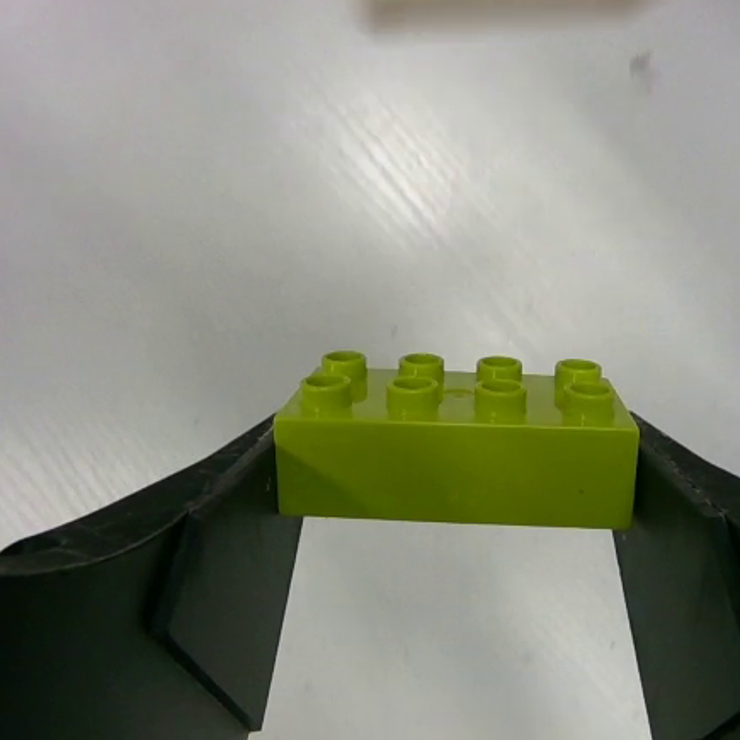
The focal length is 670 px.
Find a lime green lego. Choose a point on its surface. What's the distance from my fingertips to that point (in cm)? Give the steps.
Where the fingertips would meet: pixel (453, 423), depth ≈ 14.9 cm
Lime green lego: pixel (495, 443), depth ≈ 11.4 cm
Ahead = object depth − fingertip depth = 11.4 − 14.9 = -3.5 cm
Right of the fingertips ≈ 0.7 cm
Down from the fingertips ≈ -0.1 cm
Straight-line distance = √(ahead² + right² + down²) = √((-3.5)² + 0.7² + (-0.1)²) = 3.6 cm
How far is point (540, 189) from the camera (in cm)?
31.0
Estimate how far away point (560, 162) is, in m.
0.313
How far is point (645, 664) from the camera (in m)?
0.114
